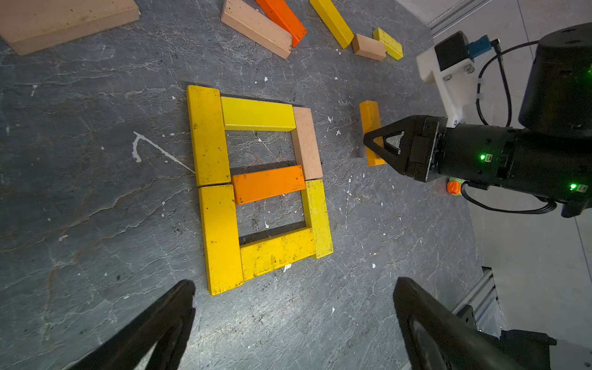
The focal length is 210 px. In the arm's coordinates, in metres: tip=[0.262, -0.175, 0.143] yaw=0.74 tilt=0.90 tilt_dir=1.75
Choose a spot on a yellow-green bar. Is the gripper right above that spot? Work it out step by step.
Yellow-green bar: pixel (247, 114)
Spot straight below the gripper: (224, 265)
Error right in the picture ≈ 0.012 m
Error up in the picture ≈ 0.144 m
Picture right, in the arm's axes = (cos(yaw), sin(yaw)) = (cos(0.74), sin(0.74)) = (0.738, 0.674)
Picture up, in the arm's axes = (-sin(yaw), cos(yaw)) = (-0.674, 0.738)
Move = error right * picture right + error up * picture up = 0.012 * (0.738, 0.674) + 0.144 * (-0.674, 0.738) = (-0.088, 0.114) m
New position = tip + move = (0.262, -0.175) + (-0.088, 0.114) = (0.174, -0.061) m
Length of the move = sqrt((-0.088)^2 + 0.114^2) = 0.144 m
Lined up (within 0.02 m)? 0.144 >= 0.02, so no
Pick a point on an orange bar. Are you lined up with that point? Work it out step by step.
Orange bar: pixel (266, 184)
Spot straight below the gripper: (224, 265)
Error right in the picture ≈ 0.038 m
Error up in the picture ≈ 0.075 m
Picture right, in the arm's axes = (cos(yaw), sin(yaw)) = (cos(0.74), sin(0.74)) = (0.738, 0.674)
Picture up, in the arm's axes = (-sin(yaw), cos(yaw)) = (-0.674, 0.738)
Move = error right * picture right + error up * picture up = 0.038 * (0.738, 0.674) + 0.075 * (-0.674, 0.738) = (-0.023, 0.081) m
New position = tip + move = (0.262, -0.175) + (-0.023, 0.081) = (0.239, -0.094) m
Length of the move = sqrt((-0.023)^2 + 0.081^2) = 0.084 m
Lined up (within 0.02 m)? 0.084 >= 0.02, so no
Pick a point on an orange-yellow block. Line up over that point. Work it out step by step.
Orange-yellow block: pixel (368, 107)
Spot straight below the gripper: (224, 265)
Error right in the picture ≈ 0.180 m
Error up in the picture ≈ 0.193 m
Picture right, in the arm's axes = (cos(yaw), sin(yaw)) = (cos(0.74), sin(0.74)) = (0.738, 0.674)
Picture up, in the arm's axes = (-sin(yaw), cos(yaw)) = (-0.674, 0.738)
Move = error right * picture right + error up * picture up = 0.180 * (0.738, 0.674) + 0.193 * (-0.674, 0.738) = (0.003, 0.264) m
New position = tip + move = (0.262, -0.175) + (0.003, 0.264) = (0.265, 0.089) m
Length of the move = sqrt(0.003^2 + 0.264^2) = 0.264 m
Already lined up (within 0.02 m)? 0.264 >= 0.02, so no
